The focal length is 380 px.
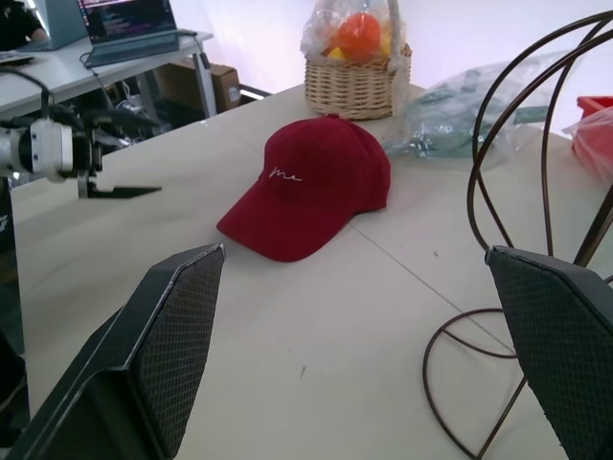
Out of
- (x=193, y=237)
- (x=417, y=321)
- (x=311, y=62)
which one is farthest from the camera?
(x=311, y=62)

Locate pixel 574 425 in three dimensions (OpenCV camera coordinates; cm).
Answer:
(5.1, 3.6, 6.9)

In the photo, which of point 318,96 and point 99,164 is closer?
point 99,164

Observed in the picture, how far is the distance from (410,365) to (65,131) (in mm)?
426

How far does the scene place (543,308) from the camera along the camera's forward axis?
78mm

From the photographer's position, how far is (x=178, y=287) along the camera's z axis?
0.235 ft

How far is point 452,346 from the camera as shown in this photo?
1.161ft

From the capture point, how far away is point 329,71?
2.244 feet

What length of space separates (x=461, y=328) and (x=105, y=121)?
1.490 ft

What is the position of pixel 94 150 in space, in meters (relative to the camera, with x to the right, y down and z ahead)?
(-0.234, -0.089, 0.427)

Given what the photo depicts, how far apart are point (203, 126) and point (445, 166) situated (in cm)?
48.0

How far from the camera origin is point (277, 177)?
499 mm

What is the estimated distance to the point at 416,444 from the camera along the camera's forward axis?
29.1cm

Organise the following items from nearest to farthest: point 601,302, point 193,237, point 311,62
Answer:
point 601,302 → point 193,237 → point 311,62

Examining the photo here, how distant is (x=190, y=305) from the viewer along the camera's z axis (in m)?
0.077

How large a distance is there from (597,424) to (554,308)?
2.0 cm

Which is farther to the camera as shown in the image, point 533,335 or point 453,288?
point 453,288

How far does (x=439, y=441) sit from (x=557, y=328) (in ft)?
0.880

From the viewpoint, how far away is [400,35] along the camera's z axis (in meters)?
0.674

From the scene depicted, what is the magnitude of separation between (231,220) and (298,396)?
0.856 feet

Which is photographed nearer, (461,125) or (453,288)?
(453,288)

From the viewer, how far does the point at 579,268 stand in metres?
0.074

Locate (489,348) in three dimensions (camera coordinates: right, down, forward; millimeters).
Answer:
(175, 110, 348)
